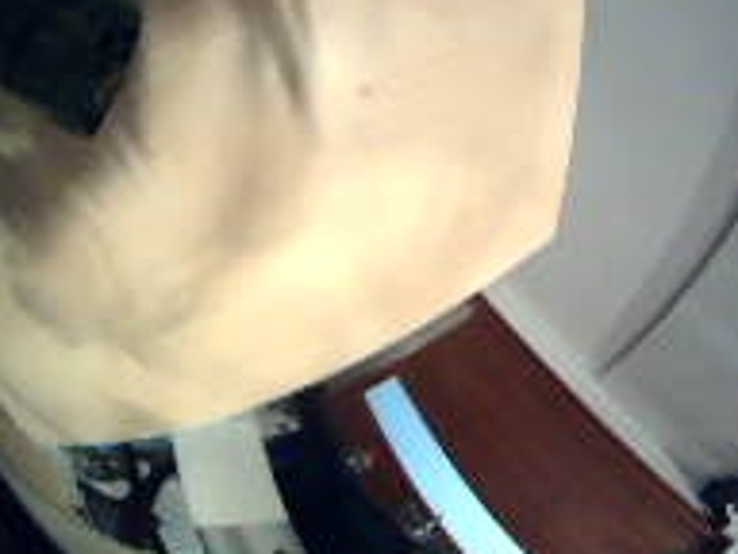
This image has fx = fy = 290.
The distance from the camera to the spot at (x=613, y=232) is 602 mm.
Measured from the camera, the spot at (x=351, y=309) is 167 mm away.
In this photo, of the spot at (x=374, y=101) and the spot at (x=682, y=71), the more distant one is the spot at (x=682, y=71).
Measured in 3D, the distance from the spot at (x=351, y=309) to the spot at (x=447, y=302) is 76 mm.
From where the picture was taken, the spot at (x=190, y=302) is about 123 mm away.
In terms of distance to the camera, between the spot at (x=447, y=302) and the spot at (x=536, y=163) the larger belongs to the spot at (x=447, y=302).
